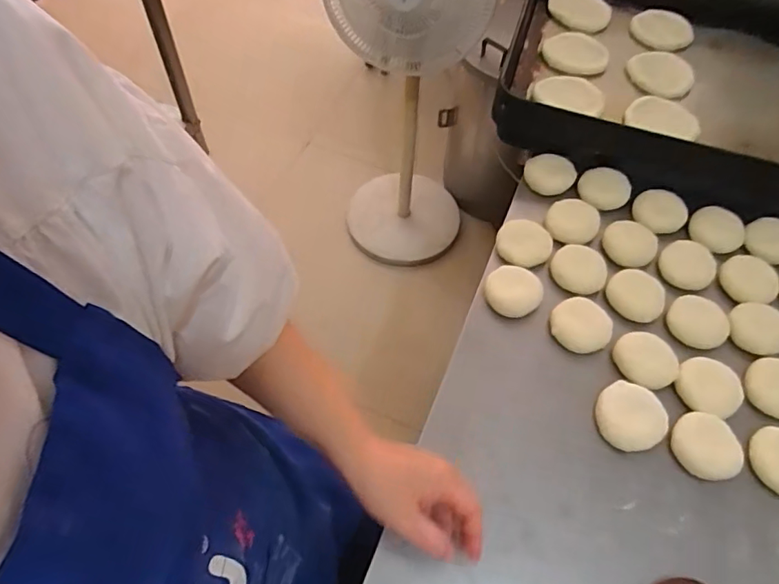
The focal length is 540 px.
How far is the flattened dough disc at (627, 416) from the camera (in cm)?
57.1
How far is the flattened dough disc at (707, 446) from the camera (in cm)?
55.5
